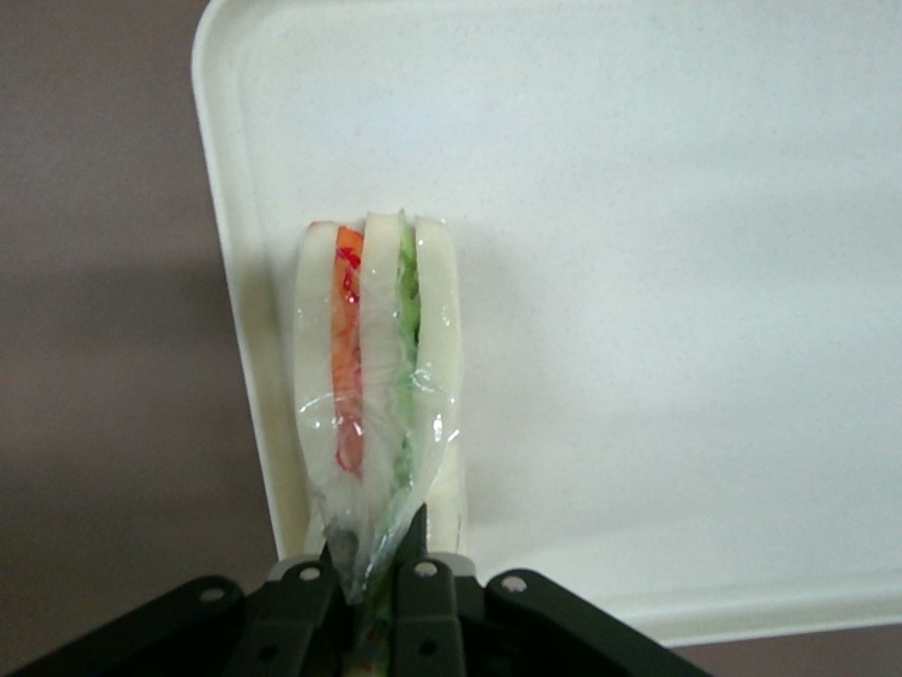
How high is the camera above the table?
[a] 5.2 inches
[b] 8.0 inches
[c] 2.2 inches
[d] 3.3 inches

b

